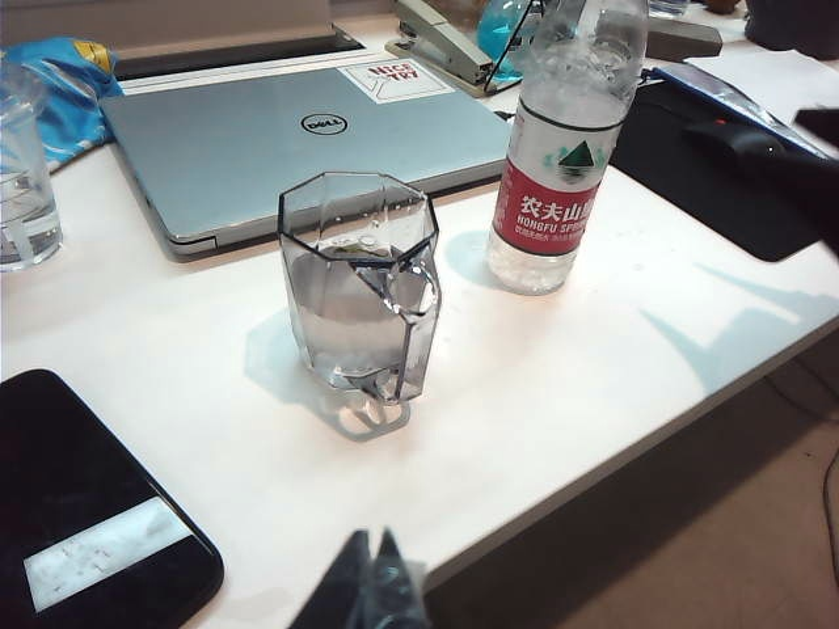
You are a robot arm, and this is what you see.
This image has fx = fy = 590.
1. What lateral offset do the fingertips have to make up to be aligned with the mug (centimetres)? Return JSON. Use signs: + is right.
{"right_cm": -2.5}
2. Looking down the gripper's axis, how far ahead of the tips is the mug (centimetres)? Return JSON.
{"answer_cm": 18.2}
